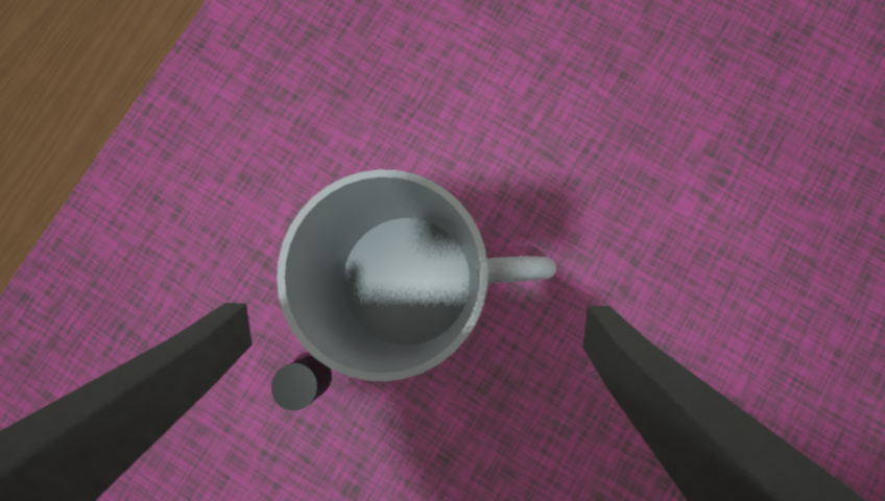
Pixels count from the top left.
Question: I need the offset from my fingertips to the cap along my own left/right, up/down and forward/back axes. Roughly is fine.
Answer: Left: 7 cm / down: 8 cm / forward: 9 cm.

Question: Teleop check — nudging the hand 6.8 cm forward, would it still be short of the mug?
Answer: Yep.

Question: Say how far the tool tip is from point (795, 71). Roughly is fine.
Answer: 31 cm.

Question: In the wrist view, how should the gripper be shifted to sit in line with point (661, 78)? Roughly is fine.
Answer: Right: 15 cm / up: 8 cm.

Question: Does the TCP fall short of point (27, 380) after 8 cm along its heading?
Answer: Yep.

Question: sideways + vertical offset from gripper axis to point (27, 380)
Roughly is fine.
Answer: Left: 25 cm / down: 10 cm.

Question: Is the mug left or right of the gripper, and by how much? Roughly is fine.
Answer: Left: 3 cm.

